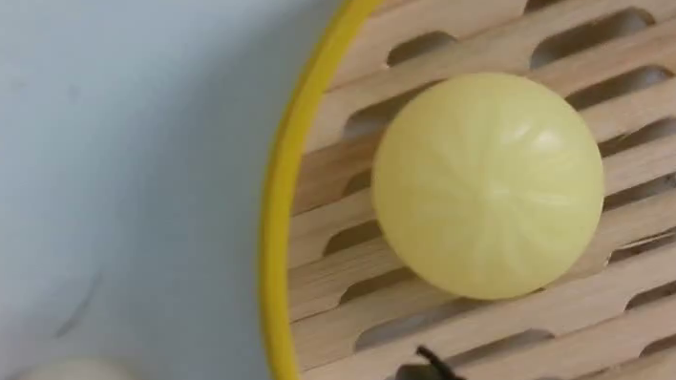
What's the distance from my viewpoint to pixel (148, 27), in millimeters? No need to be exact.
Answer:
260
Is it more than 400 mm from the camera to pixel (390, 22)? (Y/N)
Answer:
N.
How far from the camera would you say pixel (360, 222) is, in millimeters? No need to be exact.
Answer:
240
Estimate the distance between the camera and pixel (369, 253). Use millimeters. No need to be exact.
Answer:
241
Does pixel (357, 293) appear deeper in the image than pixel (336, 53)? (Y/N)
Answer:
Y.
